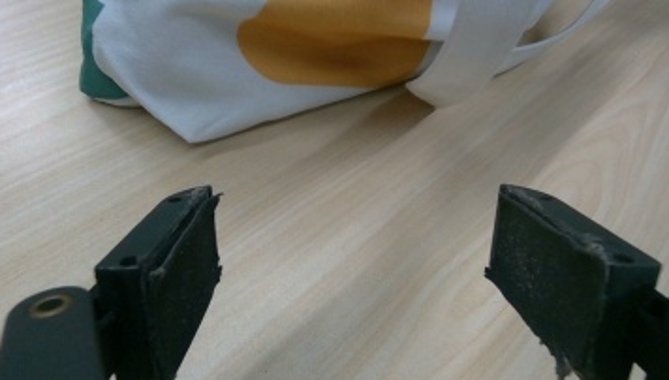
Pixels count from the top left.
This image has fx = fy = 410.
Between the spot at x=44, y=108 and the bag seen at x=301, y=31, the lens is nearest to the bag seen at x=301, y=31.
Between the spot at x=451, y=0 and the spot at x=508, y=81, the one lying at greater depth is the spot at x=508, y=81.
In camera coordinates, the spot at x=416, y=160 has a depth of 0.202m.
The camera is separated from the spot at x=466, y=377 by 0.140m.
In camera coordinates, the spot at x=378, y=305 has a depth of 0.151m.
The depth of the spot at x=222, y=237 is 0.158m.
